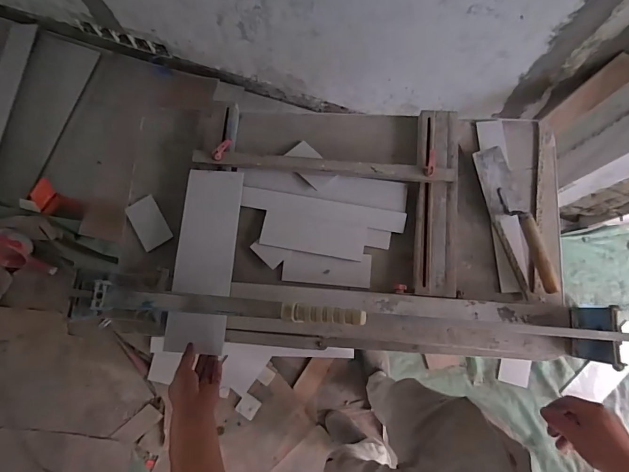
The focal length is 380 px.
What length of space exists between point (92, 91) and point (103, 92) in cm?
5.6

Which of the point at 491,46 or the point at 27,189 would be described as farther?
the point at 27,189

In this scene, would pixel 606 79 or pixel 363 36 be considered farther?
pixel 363 36

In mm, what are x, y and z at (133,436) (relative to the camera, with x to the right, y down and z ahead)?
(-702, 781, 1469)

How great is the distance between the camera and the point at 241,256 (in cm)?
83.6

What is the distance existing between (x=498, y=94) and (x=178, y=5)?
1.12m

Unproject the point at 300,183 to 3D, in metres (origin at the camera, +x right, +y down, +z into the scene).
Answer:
(-0.033, -0.121, 0.867)

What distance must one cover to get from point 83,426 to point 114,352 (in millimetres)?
302

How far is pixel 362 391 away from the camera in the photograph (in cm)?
147.4

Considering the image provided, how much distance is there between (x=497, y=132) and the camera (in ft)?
2.89

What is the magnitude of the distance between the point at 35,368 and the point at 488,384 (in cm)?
183.5

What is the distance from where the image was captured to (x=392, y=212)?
853 mm

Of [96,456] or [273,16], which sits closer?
[273,16]

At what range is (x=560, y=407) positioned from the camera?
0.63 metres

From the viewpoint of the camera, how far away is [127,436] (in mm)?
1484

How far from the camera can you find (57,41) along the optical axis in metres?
1.82

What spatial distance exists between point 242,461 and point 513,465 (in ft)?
3.86

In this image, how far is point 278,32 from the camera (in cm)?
125.2

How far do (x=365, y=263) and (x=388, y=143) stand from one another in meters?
0.30

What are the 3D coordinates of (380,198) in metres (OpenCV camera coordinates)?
(0.149, -0.086, 0.856)

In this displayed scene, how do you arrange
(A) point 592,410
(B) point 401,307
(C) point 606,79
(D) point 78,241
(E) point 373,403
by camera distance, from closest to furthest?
(A) point 592,410 < (B) point 401,307 < (C) point 606,79 < (E) point 373,403 < (D) point 78,241

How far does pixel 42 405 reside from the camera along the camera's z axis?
154.5cm

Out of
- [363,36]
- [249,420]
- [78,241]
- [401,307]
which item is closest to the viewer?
[401,307]
